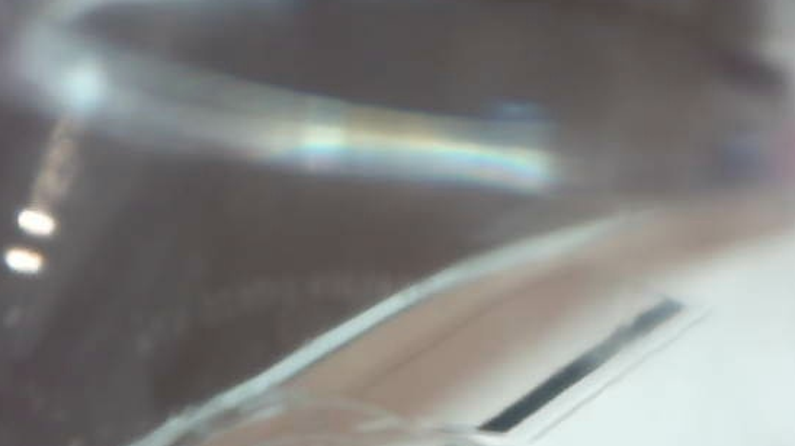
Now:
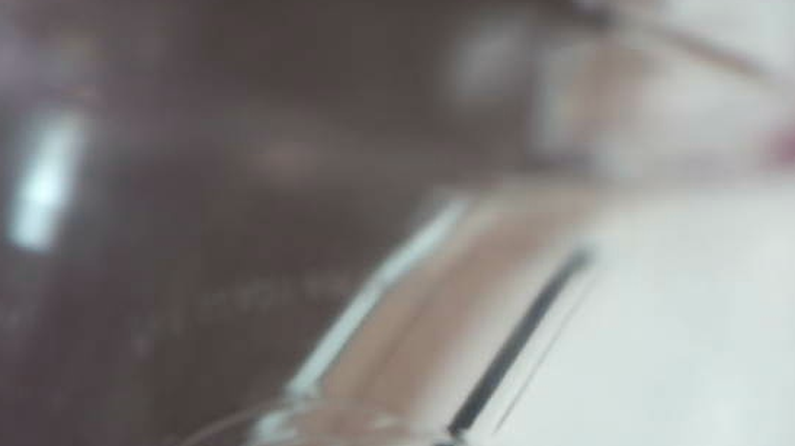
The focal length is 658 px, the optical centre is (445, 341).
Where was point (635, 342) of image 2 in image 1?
[688, 412]
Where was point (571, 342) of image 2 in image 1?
[631, 390]
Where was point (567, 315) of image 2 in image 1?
[632, 368]
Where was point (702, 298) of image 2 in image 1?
[753, 401]
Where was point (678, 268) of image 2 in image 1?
[738, 369]
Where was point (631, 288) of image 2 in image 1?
[694, 369]
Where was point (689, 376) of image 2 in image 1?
out of view
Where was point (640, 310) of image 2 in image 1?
[697, 389]
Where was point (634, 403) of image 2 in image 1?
out of view
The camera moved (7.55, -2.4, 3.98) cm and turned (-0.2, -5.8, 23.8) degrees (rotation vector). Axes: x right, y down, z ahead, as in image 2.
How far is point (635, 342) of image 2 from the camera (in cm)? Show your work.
Same point in image 1: (688, 412)
Lens distortion: small
Without the rotation = (688, 412) rotated by (0.2, 5.8, -23.8) degrees = (773, 290)
Disparity in x = 773 - 635 = 138 px
Pixels from centre = 773 - 445 = 328 px
Depth = (focal length * move right - pixels from centre * move ahead) / disparity = (658 * 7.55 - 328 * 3.98) / 138 = (4967.9 - 1305.44) / 138 = 3662.46 / 138 = 26.5 cm
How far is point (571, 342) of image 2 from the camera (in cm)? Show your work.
Same point in image 1: (631, 390)
Lens distortion: small
Without the rotation = (631, 390) rotated by (0.2, 5.8, -23.8) degrees = (707, 293)
Disparity in x = 707 - 571 = 136 px
Pixels from centre = 707 - 445 = 262 px
Depth = (focal length * move right - pixels from centre * move ahead) / disparity = (658 * 7.55 - 262 * 3.98) / 136 = (4967.9 - 1042.76) / 136 = 3925.14 / 136 = 28.9 cm
